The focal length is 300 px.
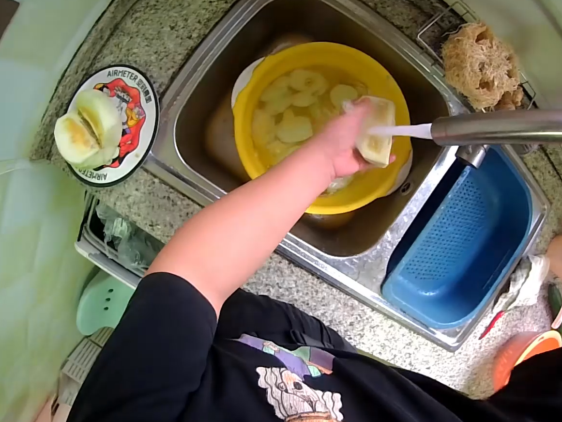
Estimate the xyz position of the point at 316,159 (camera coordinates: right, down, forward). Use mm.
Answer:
(39, -59, 334)

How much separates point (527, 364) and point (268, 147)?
0.53 metres

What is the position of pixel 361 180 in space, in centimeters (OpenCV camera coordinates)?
(15.3, -6.1, 55.4)

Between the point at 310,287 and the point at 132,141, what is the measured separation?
0.37 m

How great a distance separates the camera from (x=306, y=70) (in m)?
0.53

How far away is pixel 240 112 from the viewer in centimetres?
47.7

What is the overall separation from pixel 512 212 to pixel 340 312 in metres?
0.44

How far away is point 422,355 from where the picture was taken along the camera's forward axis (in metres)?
0.52

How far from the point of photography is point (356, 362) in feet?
0.81

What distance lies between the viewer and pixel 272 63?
459 millimetres

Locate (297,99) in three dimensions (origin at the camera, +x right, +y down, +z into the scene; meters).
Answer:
(0.026, -0.210, 0.533)

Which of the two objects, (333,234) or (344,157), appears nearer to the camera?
(344,157)

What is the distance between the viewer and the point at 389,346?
50.6cm

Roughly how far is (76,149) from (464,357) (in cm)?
85.3

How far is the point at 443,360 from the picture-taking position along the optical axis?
0.52 m

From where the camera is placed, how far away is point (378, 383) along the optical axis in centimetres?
21.7

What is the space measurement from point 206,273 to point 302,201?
134 millimetres

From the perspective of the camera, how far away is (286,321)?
1.266 feet

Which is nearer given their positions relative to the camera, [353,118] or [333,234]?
[353,118]

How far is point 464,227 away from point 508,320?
260mm
